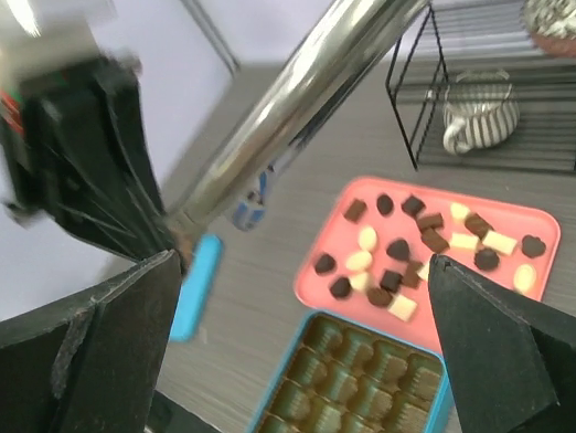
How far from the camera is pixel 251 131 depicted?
19.3 cm

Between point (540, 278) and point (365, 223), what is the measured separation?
0.242m

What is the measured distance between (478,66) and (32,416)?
0.777 m

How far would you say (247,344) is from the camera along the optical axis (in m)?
0.624

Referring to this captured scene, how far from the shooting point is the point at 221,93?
3.385 feet

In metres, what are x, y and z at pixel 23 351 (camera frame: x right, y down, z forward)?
(-0.045, 0.023, 0.076)

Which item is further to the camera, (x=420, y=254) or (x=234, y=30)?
(x=234, y=30)

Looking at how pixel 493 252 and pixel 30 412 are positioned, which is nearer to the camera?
pixel 30 412

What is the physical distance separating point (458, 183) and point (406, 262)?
14.0 cm

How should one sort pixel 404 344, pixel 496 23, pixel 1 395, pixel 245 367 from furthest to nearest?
pixel 496 23 → pixel 245 367 → pixel 404 344 → pixel 1 395

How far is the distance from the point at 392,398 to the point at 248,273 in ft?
0.979

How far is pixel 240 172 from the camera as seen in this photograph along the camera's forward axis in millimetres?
206

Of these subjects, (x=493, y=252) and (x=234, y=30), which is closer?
(x=493, y=252)

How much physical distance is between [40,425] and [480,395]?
9.6cm

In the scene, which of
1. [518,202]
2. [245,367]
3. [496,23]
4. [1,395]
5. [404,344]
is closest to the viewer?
[1,395]

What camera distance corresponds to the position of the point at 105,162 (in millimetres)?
235

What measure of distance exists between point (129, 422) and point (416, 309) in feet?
1.520

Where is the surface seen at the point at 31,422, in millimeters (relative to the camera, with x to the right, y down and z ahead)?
(-45, 36, 78)

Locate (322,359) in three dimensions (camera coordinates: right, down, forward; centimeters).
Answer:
(4.4, 18.0, 54.5)

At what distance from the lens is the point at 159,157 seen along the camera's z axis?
1004mm

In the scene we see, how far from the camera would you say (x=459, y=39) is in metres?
0.731

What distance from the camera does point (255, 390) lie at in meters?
0.579

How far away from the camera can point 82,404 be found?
0.094 m
